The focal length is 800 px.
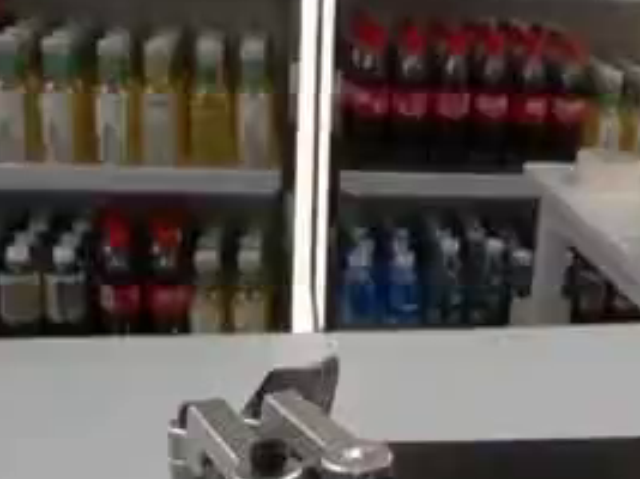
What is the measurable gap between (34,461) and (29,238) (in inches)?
40.51

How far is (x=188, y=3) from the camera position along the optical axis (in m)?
1.58

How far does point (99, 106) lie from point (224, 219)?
0.30 m

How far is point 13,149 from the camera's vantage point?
1328mm

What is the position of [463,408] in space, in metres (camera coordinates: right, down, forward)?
(0.095, 0.110, 0.517)

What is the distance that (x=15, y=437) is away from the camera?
1.616 ft

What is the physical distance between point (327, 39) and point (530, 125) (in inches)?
16.18

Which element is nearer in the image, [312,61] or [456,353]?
[456,353]

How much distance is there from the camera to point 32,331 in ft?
4.63

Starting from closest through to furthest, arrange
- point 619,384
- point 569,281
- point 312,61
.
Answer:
1. point 619,384
2. point 312,61
3. point 569,281

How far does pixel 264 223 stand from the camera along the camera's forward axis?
4.879 ft

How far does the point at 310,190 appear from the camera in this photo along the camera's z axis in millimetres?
1249

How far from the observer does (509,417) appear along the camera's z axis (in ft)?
1.66

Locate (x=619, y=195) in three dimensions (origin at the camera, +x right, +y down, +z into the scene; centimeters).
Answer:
(41.2, -6.0, 104.0)

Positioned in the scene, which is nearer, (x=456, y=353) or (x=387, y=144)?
(x=456, y=353)

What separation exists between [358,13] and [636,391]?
44.92 inches

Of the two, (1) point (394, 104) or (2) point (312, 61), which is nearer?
(2) point (312, 61)

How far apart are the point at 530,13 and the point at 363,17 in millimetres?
384

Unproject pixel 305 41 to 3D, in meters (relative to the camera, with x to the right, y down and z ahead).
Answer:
(-0.017, -0.284, 1.154)

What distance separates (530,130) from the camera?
4.438 feet

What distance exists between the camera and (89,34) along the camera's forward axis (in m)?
1.37

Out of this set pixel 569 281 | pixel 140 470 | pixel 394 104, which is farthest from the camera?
pixel 569 281

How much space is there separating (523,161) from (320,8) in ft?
1.53
